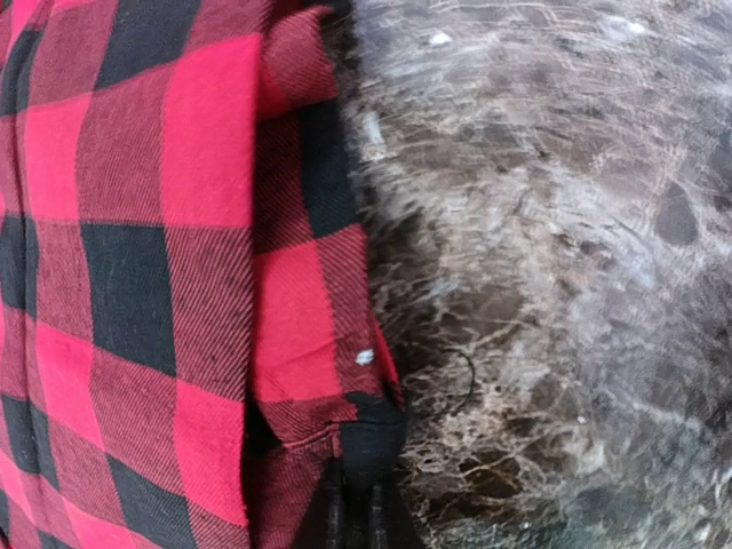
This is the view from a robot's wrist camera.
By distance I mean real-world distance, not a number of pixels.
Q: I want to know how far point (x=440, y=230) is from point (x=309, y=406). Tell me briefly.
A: Around 5.1 centimetres, point to point.
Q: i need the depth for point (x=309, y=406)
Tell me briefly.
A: Roughly 8.5 centimetres.
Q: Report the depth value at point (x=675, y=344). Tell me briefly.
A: The depth is 8.0 centimetres.
